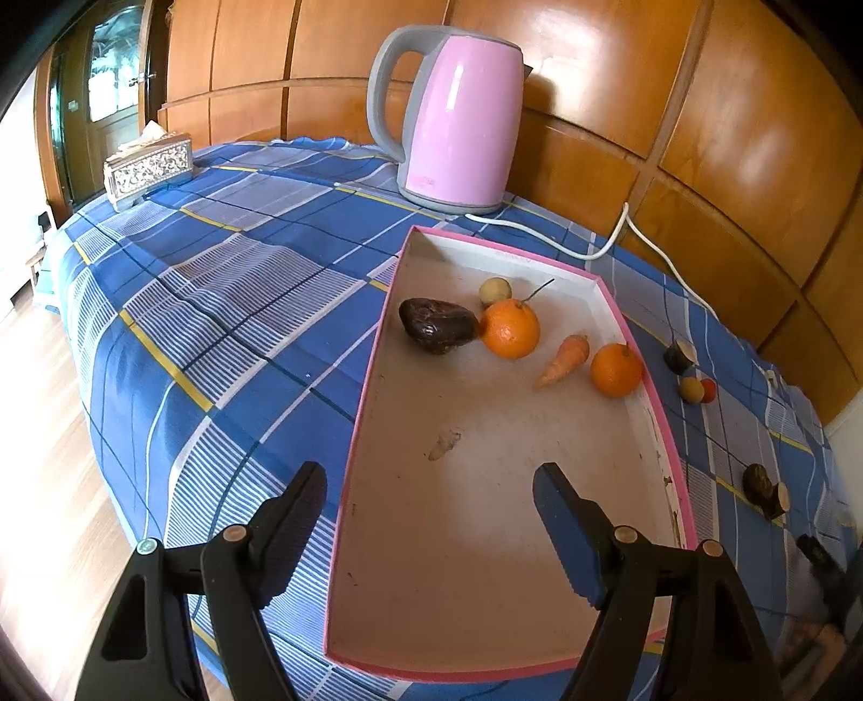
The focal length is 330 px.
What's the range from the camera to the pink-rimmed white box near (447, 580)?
12.9 cm
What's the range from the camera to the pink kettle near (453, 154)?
32.4 cm
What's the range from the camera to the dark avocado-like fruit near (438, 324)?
19.5 cm
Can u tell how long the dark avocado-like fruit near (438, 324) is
4.8 cm
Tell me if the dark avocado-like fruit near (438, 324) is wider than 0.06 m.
No
